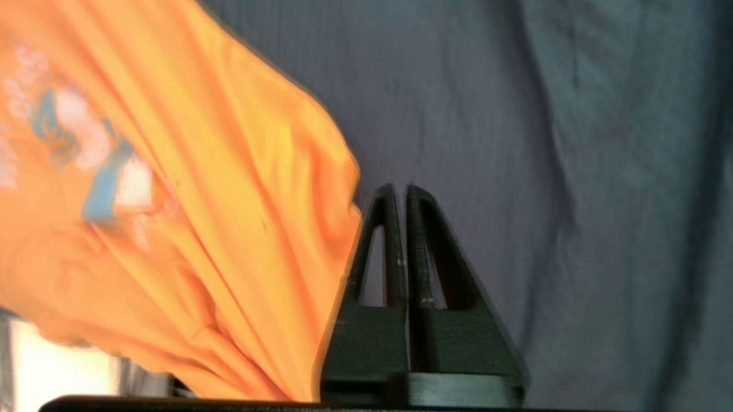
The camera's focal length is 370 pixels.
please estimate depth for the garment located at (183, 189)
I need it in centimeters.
23.4 centimetres from the camera.
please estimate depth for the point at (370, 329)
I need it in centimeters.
7.7 centimetres from the camera.
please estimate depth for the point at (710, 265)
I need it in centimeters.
17.0 centimetres from the camera.
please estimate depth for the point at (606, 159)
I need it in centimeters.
18.1 centimetres from the camera.
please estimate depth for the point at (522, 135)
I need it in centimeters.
19.9 centimetres from the camera.
